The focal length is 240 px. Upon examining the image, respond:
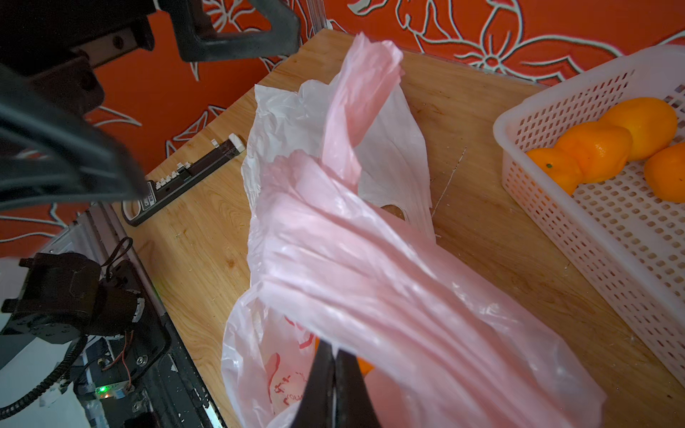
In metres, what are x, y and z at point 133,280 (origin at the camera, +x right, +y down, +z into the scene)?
(-0.352, 0.116, 0.418)

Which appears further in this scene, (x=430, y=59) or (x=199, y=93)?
(x=199, y=93)

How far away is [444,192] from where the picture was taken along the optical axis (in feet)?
1.267

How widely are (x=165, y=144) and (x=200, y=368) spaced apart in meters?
0.509

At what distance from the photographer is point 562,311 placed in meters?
0.282

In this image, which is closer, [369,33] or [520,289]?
[520,289]

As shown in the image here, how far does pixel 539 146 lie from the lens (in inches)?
13.69

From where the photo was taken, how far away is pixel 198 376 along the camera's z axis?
0.332m

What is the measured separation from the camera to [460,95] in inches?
18.89

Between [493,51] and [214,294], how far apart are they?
68.3 cm

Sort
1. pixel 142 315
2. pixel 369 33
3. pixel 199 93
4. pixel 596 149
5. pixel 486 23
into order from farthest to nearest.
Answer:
pixel 369 33
pixel 199 93
pixel 486 23
pixel 142 315
pixel 596 149

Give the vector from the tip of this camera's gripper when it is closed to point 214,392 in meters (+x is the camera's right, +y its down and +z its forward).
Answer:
(-0.159, 0.174, 0.219)

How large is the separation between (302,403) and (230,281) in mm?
368

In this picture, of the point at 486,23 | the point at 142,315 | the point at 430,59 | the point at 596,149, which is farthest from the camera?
the point at 430,59

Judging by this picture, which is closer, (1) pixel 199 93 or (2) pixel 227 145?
(2) pixel 227 145

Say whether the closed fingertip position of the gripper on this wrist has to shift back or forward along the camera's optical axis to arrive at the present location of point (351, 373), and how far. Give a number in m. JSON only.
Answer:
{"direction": "back", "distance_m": 0.023}

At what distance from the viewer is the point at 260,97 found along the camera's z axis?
1.798 feet

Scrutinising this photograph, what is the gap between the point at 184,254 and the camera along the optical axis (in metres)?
0.430

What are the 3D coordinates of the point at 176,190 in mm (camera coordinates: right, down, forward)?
(-330, -36, 497)

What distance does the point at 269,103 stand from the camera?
0.551m

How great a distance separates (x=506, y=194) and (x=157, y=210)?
64.1 cm

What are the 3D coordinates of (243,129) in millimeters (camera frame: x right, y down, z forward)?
(-219, -176, 569)

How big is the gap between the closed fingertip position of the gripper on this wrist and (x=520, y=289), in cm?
31.3

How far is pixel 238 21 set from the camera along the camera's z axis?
59.5 centimetres

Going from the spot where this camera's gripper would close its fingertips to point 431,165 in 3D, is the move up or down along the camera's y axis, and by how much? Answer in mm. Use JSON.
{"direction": "up", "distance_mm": 120}

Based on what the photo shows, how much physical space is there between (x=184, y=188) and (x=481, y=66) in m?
0.686

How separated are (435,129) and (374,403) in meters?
0.449
